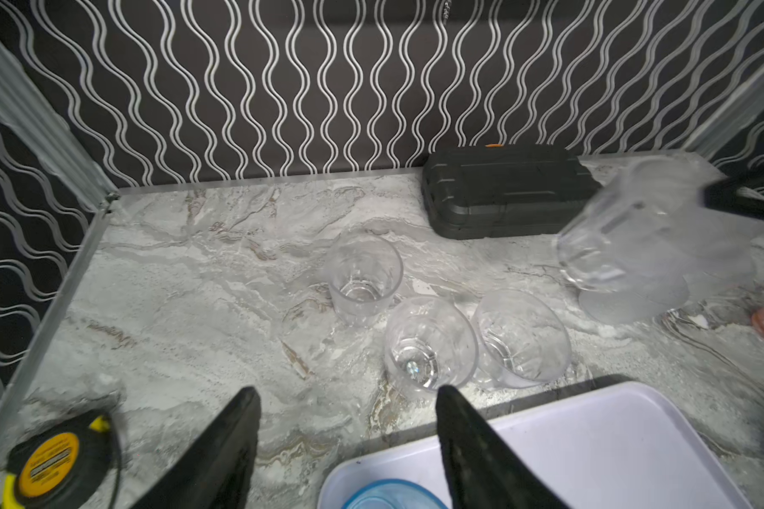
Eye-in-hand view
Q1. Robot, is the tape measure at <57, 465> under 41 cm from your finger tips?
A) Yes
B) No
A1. A)

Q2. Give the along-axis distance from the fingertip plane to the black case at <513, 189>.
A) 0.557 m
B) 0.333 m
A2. B)

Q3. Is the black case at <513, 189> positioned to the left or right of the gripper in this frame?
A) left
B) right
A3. B)

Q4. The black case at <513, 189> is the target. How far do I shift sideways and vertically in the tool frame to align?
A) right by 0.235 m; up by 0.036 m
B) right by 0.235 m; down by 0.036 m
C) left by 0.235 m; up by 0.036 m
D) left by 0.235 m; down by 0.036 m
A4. B)

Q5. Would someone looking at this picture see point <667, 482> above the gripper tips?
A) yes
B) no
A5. B)

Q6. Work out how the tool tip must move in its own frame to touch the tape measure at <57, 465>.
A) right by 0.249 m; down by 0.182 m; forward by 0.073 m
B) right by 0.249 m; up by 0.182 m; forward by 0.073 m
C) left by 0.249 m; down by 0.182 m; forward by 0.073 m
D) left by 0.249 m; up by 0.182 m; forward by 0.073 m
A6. C)

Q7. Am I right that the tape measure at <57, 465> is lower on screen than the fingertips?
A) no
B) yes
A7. B)

